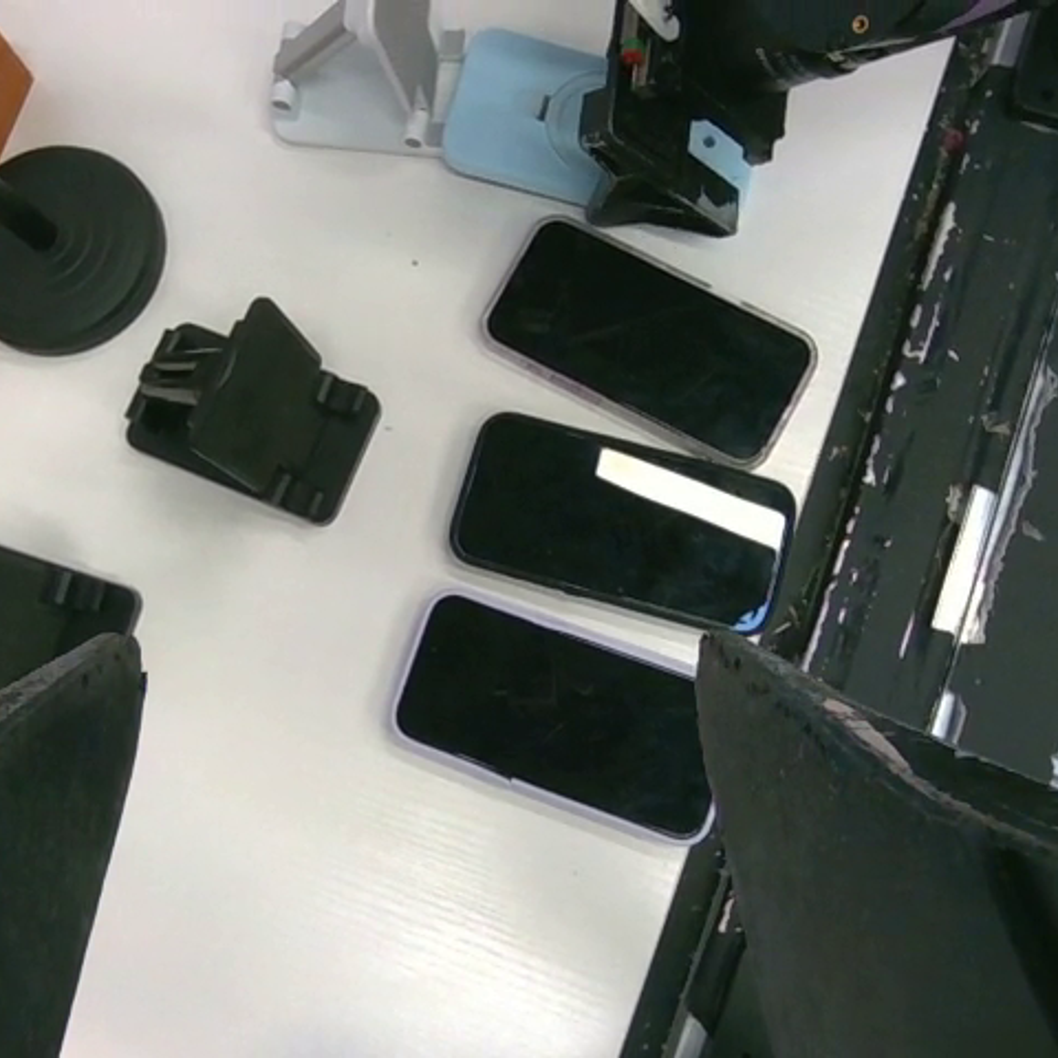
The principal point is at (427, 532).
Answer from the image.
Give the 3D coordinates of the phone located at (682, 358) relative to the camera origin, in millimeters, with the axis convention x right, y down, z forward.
[121, -82, 451]
